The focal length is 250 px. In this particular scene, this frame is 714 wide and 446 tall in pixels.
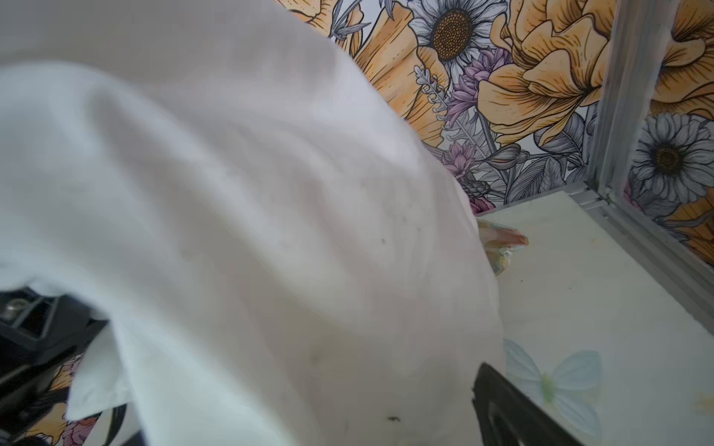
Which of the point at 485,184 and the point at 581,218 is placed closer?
the point at 581,218

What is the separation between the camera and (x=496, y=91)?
38.4 centimetres

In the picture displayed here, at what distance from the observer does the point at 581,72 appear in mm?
365

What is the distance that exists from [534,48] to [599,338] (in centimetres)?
36.7

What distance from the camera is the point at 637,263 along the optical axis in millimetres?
342

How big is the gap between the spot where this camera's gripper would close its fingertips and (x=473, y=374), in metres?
0.16

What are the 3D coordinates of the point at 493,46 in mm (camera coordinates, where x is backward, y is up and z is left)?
(-349, 248, -201)

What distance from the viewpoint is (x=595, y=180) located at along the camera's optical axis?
0.45 metres

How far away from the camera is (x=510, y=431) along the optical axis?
0.233 ft

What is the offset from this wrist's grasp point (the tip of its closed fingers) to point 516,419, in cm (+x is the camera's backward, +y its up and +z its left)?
(2.6, 0.4, -4.7)

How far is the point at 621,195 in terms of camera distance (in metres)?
0.43

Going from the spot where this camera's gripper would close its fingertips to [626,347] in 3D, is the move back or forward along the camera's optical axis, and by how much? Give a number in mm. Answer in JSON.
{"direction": "forward", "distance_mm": 192}

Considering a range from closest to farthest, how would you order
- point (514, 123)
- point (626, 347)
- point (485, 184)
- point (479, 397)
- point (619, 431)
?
1. point (479, 397)
2. point (619, 431)
3. point (626, 347)
4. point (514, 123)
5. point (485, 184)

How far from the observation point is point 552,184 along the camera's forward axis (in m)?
0.48

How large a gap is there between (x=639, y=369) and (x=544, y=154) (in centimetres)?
32.5

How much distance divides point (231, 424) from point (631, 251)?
525 mm

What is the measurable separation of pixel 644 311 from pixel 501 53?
1.179ft

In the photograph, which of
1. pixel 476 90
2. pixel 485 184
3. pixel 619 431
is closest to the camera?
pixel 619 431

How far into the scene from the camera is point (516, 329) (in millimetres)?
345

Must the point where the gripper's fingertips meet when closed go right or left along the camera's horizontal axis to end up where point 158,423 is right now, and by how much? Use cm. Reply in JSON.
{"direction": "left", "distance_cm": 6.1}

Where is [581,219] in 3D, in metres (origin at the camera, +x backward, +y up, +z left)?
(-0.405, 0.026, -0.376)

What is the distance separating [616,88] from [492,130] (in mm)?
161

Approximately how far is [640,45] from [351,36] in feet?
1.23

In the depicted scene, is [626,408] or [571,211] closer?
[626,408]

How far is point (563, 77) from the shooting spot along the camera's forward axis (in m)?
0.37

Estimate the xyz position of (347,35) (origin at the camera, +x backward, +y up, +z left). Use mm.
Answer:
(-348, 262, 3)

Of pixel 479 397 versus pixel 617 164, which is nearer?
pixel 479 397
